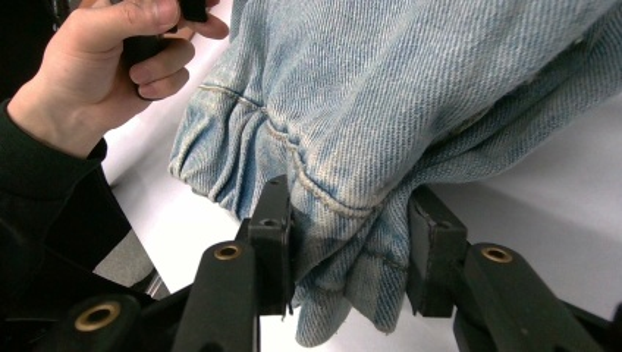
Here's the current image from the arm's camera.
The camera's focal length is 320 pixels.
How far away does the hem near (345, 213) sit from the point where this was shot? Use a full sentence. The depth of the hem near (345, 213) is 0.077 m.
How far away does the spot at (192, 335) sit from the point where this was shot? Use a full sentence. The depth of the spot at (192, 335) is 0.048 m.
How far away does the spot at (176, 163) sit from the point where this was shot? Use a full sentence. The depth of the spot at (176, 163) is 0.169 m.
